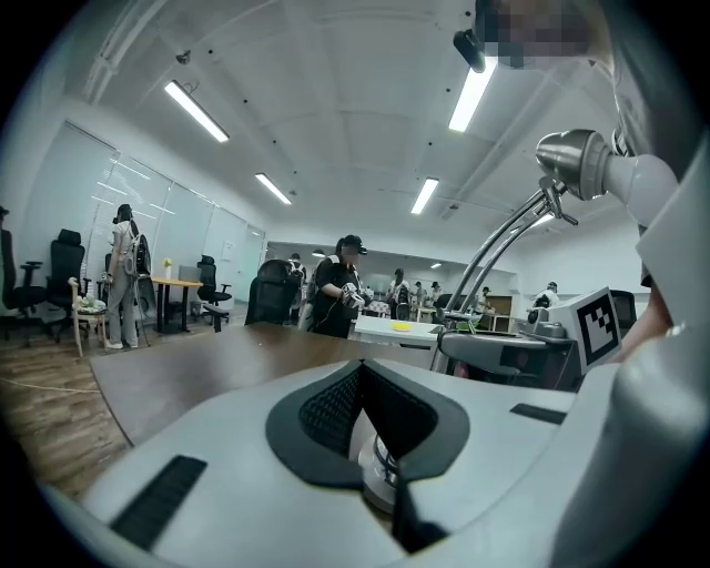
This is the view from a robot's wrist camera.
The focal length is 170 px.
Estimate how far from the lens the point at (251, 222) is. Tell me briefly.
3.75 metres.

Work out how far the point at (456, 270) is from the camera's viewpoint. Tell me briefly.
I'd say 4.52 metres.

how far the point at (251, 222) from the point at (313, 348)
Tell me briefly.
The distance is about 4.39 metres.

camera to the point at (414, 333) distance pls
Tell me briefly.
Looks like 1.11 metres.

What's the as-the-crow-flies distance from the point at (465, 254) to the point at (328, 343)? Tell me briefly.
My estimate is 4.91 metres.

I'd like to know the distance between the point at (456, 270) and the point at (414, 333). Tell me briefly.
approx 4.32 metres

